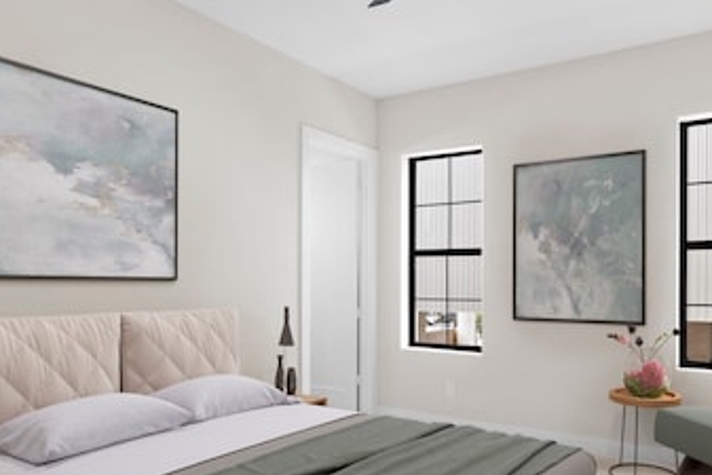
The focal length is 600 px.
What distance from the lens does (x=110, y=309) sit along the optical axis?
347 centimetres

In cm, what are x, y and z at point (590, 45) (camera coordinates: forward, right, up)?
(416, 167, 135)

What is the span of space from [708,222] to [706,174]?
0.34 meters

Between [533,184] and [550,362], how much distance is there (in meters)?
1.36

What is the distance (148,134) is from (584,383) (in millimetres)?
3313

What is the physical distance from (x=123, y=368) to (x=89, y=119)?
131cm

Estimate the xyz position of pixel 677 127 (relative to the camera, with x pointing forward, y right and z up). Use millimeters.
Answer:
(3923, 2204, 751)

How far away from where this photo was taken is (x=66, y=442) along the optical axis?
2440mm

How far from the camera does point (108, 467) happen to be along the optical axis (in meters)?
2.29

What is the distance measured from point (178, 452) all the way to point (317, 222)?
346 cm

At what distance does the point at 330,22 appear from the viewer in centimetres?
403

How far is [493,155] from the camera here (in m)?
4.79

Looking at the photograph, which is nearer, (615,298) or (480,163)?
(615,298)

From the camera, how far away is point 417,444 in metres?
2.44

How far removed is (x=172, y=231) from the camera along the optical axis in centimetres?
375

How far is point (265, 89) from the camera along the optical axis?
4.45 metres

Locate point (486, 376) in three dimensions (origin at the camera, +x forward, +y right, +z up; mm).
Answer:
(4697, 1072, -1133)

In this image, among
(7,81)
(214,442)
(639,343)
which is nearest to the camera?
(214,442)

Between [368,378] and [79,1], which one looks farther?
[368,378]

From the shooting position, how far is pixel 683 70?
12.9ft

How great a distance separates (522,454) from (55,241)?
8.13 feet

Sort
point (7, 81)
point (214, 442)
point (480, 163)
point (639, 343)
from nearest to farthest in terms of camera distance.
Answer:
1. point (214, 442)
2. point (7, 81)
3. point (639, 343)
4. point (480, 163)
